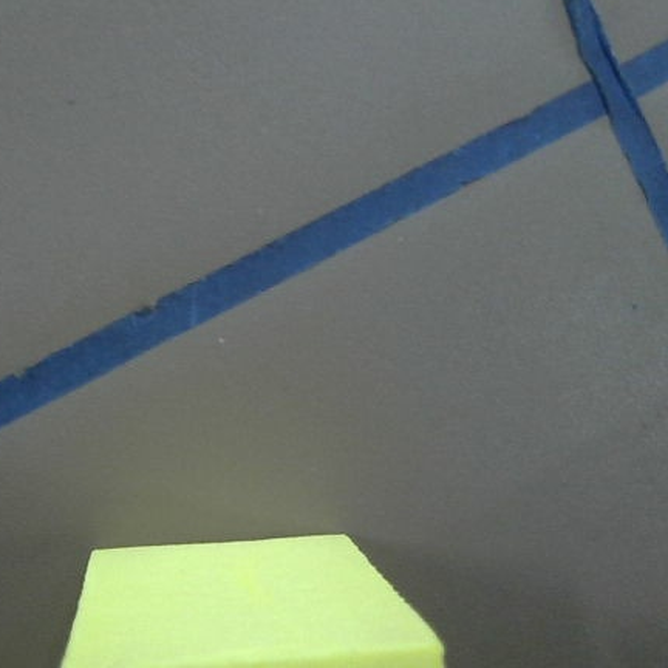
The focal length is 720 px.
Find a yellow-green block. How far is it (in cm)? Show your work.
Pixel: (299, 602)
Edge pixels: (81, 601), (402, 601)
Size in the image = 402 - 81 = 321 px
Physical size ≈ 6.0 cm
Depth = focal length · physical size / size in the image = 720 · 6.0 / 321 = 13.5 cm
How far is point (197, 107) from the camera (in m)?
0.175
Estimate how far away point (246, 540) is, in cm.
17.6
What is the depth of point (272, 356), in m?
0.177
